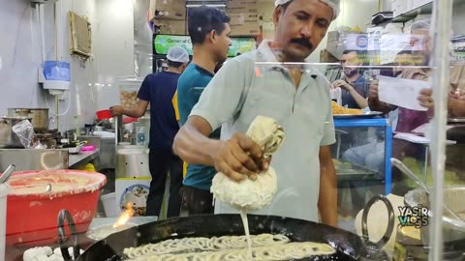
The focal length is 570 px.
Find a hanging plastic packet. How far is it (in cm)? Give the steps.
Pixel: (27, 135)
Edge pixels: (17, 123), (38, 148)
Apparent span = √((38 - 17)² + (148 - 123)²) = 33 px
Real span ≈ 18.5 cm
Distance = focal length × real span / apparent span = 570 × 18.5 / 33 = 319.5 cm
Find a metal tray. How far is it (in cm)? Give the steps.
Pixel: (358, 115)
Edge pixels: (334, 117), (382, 113)
Apparent span = √((382 - 334)² + (117 - 113)²) = 48 px
Real span ≈ 27.2 cm
Distance = focal length × real span / apparent span = 570 × 27.2 / 48 = 323.0 cm
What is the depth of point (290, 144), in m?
2.75
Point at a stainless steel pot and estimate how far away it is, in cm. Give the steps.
Pixel: (35, 116)
Edge pixels: (8, 109), (47, 122)
Apparent span = √((47 - 8)² + (122 - 109)²) = 41 px
Real span ≈ 26.1 cm
Distance = focal length × real span / apparent span = 570 × 26.1 / 41 = 362.9 cm
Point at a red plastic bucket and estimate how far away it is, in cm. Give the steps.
Pixel: (48, 204)
Edge pixels: (7, 222), (106, 178)
Apparent span = √((106 - 7)² + (222 - 178)²) = 108 px
Real span ≈ 44.2 cm
Distance = focal length × real span / apparent span = 570 × 44.2 / 108 = 233.3 cm
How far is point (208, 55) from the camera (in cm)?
273.6
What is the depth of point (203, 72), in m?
2.70
